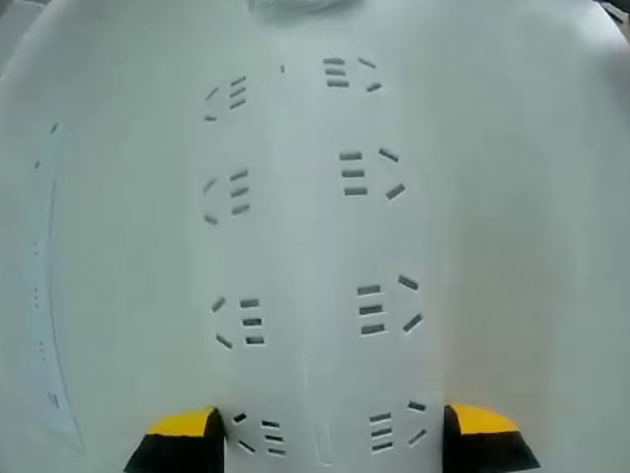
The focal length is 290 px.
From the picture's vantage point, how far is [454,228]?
122 mm

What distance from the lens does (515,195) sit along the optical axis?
120mm

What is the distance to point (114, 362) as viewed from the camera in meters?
0.131

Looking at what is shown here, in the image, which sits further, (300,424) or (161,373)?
(161,373)

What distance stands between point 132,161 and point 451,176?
175mm

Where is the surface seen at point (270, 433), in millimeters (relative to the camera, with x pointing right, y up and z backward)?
(-18, -73, -91)

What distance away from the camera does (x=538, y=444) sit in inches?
3.85

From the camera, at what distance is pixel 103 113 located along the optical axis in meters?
0.159

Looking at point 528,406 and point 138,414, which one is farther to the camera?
point 138,414

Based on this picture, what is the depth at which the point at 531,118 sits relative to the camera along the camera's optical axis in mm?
124

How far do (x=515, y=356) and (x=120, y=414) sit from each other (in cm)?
23.1

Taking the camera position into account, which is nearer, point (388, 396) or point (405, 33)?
point (388, 396)

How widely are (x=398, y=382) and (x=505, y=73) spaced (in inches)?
7.14

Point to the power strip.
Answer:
(312, 289)

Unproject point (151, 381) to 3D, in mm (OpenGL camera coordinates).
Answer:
(-91, -76, -127)

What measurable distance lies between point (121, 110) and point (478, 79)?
225 millimetres

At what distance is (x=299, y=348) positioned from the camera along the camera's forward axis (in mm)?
91

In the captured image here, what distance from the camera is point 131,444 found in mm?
124
